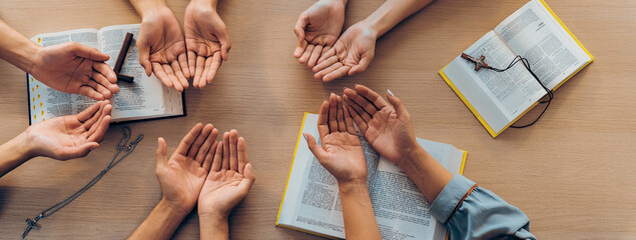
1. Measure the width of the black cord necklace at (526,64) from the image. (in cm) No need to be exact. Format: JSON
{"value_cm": 13}
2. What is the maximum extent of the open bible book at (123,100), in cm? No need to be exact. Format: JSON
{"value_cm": 30}
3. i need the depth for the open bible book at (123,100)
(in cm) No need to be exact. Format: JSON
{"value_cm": 81}
